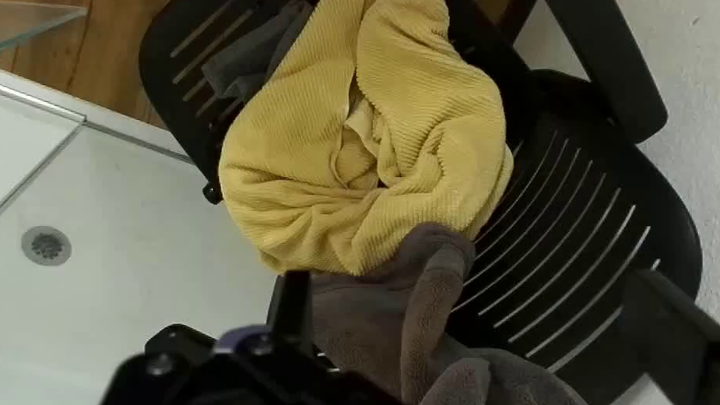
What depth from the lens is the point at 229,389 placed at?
110 millimetres

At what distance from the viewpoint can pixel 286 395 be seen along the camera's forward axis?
3.80 inches

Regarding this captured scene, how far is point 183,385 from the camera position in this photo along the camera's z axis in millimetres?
102

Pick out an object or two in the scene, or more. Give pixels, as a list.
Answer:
- sill (122, 125)
- ribbed yellow towel (433, 94)

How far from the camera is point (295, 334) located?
12.5 centimetres

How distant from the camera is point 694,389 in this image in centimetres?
12.6

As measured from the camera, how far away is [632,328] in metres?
0.154
